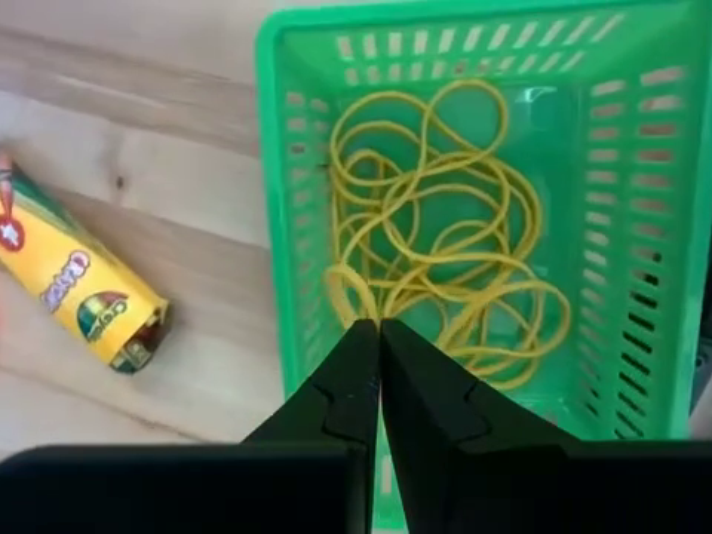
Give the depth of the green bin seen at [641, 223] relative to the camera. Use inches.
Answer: Maybe 5.7 inches.
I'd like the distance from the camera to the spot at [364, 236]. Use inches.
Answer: Around 7.1 inches.
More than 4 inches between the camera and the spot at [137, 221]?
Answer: yes
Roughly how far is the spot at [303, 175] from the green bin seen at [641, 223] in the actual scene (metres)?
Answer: Approximately 0.101 metres.
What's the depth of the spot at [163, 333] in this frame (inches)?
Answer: It's roughly 7.8 inches from the lens.
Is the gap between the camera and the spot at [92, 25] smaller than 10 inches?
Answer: yes
